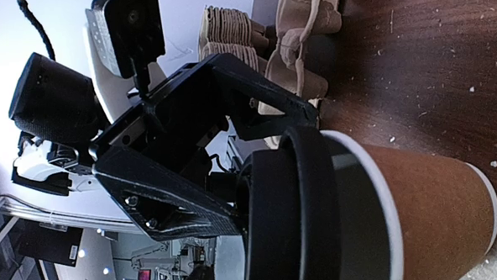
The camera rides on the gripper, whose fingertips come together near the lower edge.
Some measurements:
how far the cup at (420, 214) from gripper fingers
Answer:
roughly 5.9 cm
